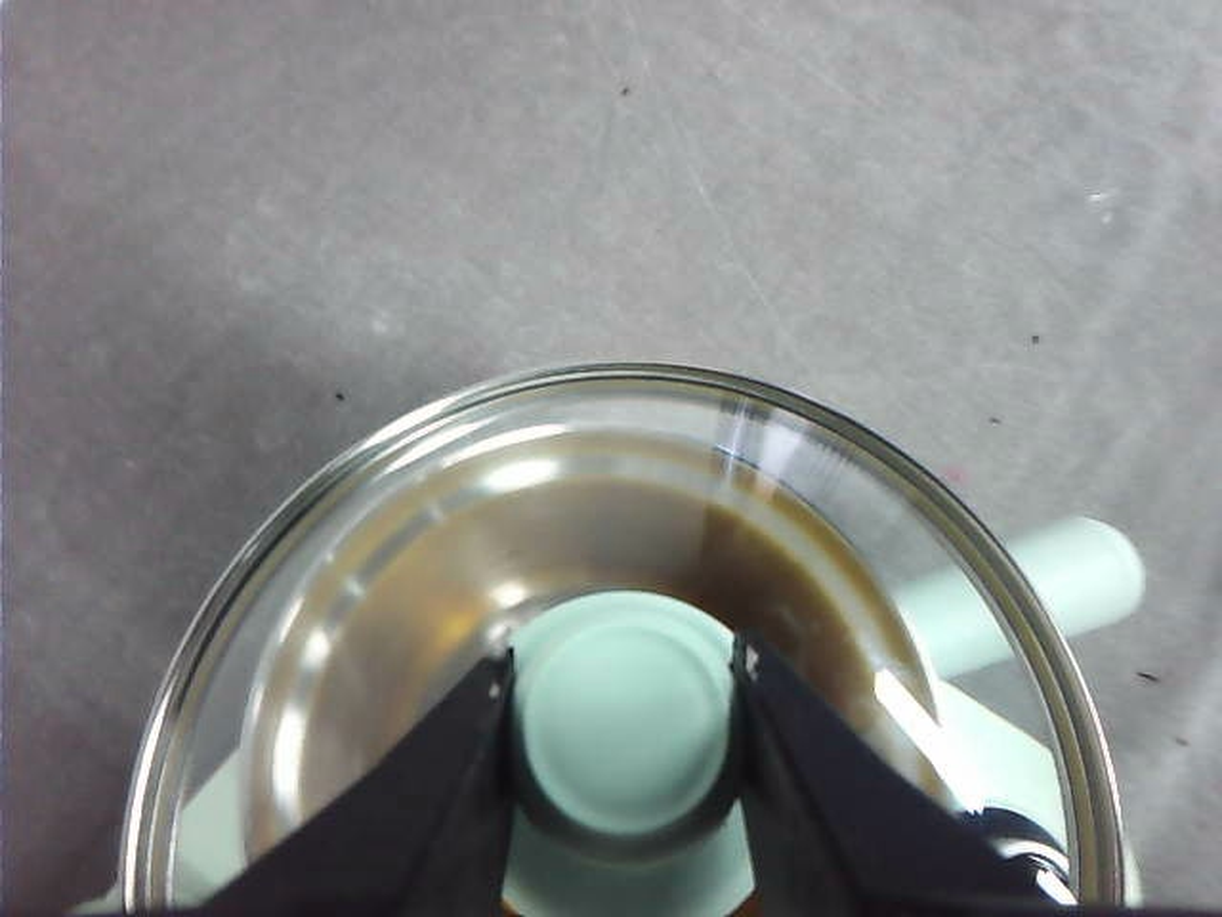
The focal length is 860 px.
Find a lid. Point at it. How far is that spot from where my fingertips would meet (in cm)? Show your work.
Where the fingertips would meet: at (632, 667), depth ≈ 12.3 cm
Lid: at (718, 497), depth ≈ 17.1 cm
Forward = object depth - fingertip depth = 17.1 - 12.3 = 4.8 cm
Right of the fingertips ≈ 1.7 cm
Down from the fingertips ≈ -2.2 cm
Total distance = √(forward² + right² + down²) = √(4.8² + 1.7² + (-2.2)²) = 5.5 cm
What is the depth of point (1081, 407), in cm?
40.8
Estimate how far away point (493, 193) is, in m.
0.430
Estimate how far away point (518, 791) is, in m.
0.107
